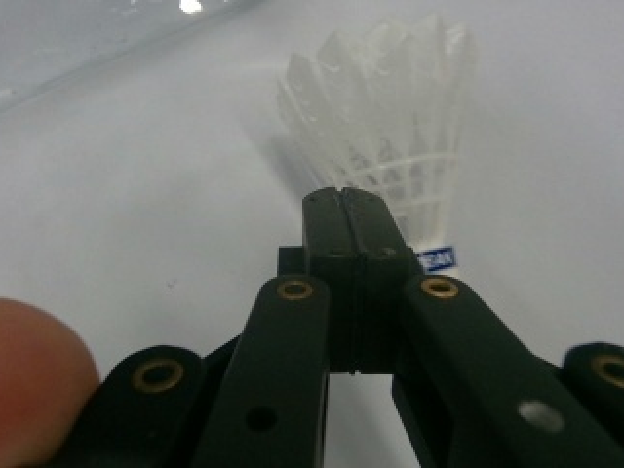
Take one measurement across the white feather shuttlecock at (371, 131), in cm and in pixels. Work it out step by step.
Real size ≈ 6.4 cm
Edges: (283, 120), (459, 142)
Size in pixels = sqrt((459 - 283)^2 + (142 - 120)^2) = 177 px
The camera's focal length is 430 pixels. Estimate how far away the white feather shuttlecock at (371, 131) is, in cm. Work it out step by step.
Depth = focal length * real size / size in pixels = 430 * 6.4 / 177 = 15.5 cm
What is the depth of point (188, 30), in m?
0.177
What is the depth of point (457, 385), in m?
0.057
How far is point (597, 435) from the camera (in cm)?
4.7
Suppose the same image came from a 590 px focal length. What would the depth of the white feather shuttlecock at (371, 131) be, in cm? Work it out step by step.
Depth = focal length * real size / size in pixels = 590 * 6.4 / 177 = 21.3 cm
